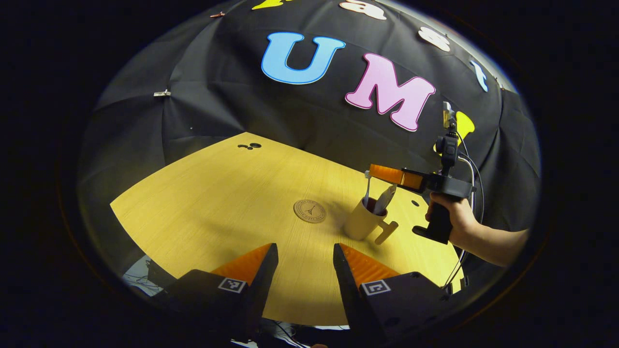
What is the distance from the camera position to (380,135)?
623mm

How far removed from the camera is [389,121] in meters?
0.571

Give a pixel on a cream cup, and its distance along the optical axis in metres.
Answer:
(360, 223), 0.346 metres

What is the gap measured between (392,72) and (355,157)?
50.6 cm

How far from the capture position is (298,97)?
0.577 m

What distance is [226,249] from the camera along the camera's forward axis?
238 mm

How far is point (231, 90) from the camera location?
550mm

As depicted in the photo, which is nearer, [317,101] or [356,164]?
[317,101]

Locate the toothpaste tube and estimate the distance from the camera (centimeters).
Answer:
(385, 199), 33.5 centimeters

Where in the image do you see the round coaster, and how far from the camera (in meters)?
(310, 211), 0.415 meters

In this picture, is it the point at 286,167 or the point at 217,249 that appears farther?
the point at 286,167

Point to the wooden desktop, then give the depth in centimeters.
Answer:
(208, 193), 33.7 centimeters

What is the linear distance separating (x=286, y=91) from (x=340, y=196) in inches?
21.16

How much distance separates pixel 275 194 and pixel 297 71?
0.548 meters

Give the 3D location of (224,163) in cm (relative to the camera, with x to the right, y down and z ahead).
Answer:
(-29.5, -6.1, 47.5)

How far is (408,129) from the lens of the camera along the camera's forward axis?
571 mm

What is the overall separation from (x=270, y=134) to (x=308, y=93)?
0.308 meters

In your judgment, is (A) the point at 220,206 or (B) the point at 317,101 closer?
(A) the point at 220,206

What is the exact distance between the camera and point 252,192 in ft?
1.337

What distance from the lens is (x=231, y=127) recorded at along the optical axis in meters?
0.694

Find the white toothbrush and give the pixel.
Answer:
(367, 188)

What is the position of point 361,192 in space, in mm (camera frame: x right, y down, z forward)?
(209, 62, 602)
